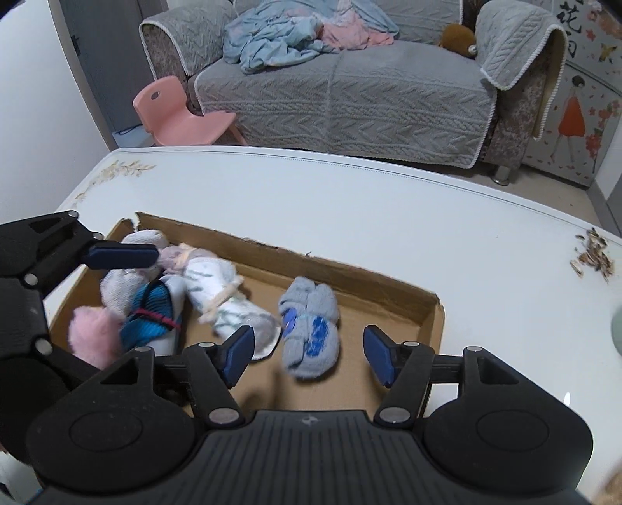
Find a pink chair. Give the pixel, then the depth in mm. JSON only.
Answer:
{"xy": [175, 116], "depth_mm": 943}

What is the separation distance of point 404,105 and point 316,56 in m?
0.38

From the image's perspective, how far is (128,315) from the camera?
0.20 m

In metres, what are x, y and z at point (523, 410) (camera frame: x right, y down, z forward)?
(0.051, 0.035, 0.048)

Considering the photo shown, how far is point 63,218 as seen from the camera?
0.13 metres

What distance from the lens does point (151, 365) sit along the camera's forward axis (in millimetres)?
73

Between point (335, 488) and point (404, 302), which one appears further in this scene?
point (404, 302)

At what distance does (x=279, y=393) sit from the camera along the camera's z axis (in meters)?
0.19

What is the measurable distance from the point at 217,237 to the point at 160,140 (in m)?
0.91

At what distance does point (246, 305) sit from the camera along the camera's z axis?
0.666 ft

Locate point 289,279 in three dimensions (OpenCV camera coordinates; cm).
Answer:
(-1.5, 1.1, 23.5)

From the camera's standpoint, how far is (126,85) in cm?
142.0

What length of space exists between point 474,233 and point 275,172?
0.24 metres

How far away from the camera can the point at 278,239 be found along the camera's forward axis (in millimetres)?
282

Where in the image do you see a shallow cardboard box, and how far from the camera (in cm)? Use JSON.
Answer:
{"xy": [350, 272], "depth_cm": 20.1}

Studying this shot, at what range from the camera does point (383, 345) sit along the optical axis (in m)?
0.11

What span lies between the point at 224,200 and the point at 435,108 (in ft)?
2.62

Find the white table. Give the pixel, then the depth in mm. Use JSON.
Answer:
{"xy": [311, 202], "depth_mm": 306}

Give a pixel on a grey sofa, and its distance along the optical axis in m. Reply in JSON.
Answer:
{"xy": [342, 93], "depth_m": 0.834}

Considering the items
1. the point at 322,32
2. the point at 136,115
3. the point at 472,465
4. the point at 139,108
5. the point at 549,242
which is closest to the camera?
the point at 472,465

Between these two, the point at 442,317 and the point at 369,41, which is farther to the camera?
the point at 369,41
